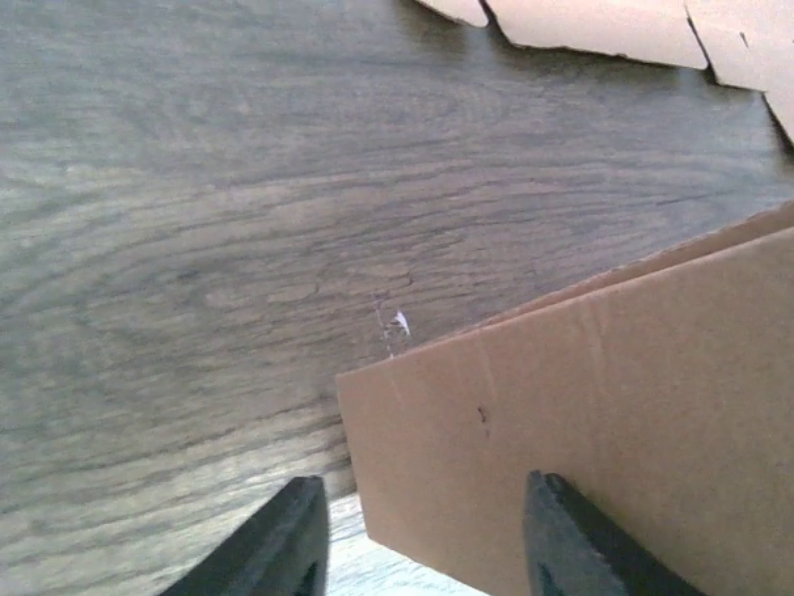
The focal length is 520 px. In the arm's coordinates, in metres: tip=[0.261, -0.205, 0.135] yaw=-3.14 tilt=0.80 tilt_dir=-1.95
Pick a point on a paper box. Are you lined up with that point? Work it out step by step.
Paper box: at (671, 383)
Spot straight below the gripper: (315, 489)
Error right in the image ≈ 0.023 m
Error up in the image ≈ 0.018 m
Image right, in the arm's axes = (cos(yaw), sin(yaw)) = (cos(-3.14), sin(-3.14)) = (-1.000, -0.002)
Image up, in the arm's axes = (-sin(yaw), cos(yaw)) = (0.002, -1.000)
Move = error right * image right + error up * image up = 0.023 * (-1.000, -0.002) + 0.018 * (0.002, -1.000) = (-0.023, -0.018) m
New position = tip + move = (0.261, -0.205) + (-0.023, -0.018) = (0.238, -0.223) m
Distance to move = sqrt((-0.023)^2 + (-0.018)^2) = 0.029 m
Lined up (within 0.02 m)? 0.029 >= 0.02, so no
